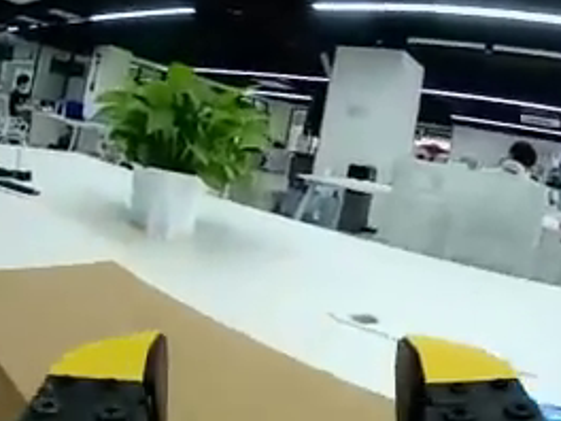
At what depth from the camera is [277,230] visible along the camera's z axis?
1121 mm

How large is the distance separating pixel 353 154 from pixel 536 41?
269.0 cm

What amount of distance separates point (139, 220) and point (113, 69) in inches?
192.11

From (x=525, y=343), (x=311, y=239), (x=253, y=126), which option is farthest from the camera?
(x=311, y=239)

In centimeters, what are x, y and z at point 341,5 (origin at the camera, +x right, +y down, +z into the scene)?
(62.4, -203.4, 411.1)

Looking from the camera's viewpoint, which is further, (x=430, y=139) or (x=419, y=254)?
(x=430, y=139)

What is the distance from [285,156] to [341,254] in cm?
495.4

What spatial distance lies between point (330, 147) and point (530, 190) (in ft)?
15.527

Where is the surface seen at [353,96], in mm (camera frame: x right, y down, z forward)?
(966, -1465, 5642)

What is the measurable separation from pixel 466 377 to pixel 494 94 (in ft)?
19.205

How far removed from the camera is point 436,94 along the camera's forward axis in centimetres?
527.6

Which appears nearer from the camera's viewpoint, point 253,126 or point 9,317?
point 9,317

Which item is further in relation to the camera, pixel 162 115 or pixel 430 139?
pixel 430 139

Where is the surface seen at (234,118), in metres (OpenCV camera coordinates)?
(-0.087, -0.175, 0.836)

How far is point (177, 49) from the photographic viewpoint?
5.227 metres

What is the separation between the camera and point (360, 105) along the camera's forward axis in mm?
5620

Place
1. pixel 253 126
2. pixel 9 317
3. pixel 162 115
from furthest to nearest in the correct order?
pixel 253 126 > pixel 162 115 > pixel 9 317

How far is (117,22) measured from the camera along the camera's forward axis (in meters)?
5.054

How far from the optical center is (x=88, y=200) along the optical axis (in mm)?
975

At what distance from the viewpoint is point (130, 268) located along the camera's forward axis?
0.614 meters

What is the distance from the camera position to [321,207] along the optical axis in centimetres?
432.0

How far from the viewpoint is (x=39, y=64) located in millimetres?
4984

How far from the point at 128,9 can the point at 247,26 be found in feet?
5.040
